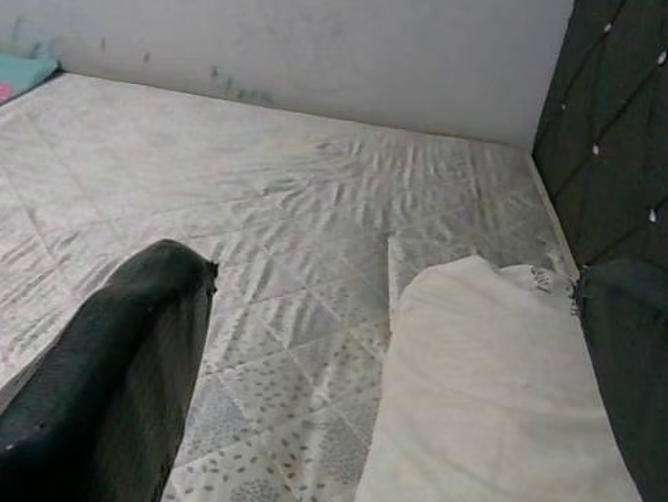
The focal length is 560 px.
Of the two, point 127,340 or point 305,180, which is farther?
point 305,180

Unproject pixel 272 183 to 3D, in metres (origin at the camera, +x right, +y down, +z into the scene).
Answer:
(-0.117, -0.129, 1.081)

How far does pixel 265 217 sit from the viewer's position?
38.33 inches

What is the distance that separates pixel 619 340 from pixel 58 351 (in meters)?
0.080

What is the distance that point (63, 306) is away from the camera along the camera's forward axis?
2.383ft

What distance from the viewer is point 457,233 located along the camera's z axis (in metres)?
0.999

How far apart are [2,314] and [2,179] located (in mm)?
382

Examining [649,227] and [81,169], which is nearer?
[649,227]

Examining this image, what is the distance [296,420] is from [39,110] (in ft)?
3.302

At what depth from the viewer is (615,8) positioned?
956 millimetres

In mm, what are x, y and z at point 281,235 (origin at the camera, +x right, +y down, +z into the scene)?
(-87, -25, 928)

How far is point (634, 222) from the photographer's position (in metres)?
0.761

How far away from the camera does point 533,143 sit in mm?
1342

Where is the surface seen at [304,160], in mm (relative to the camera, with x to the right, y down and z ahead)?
(-63, -191, 1188)

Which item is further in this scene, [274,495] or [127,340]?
[274,495]

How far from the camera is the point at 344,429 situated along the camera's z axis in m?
0.620

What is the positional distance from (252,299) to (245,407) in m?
0.191

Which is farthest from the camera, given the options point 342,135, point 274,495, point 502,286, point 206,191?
point 342,135

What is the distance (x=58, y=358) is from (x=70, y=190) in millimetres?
1010

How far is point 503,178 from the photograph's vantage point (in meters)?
1.213

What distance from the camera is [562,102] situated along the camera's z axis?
116.9 centimetres

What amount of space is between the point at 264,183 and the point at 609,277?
1010 mm

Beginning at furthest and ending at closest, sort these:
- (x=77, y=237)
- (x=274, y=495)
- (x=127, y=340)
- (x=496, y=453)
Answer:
(x=77, y=237) > (x=274, y=495) > (x=496, y=453) > (x=127, y=340)
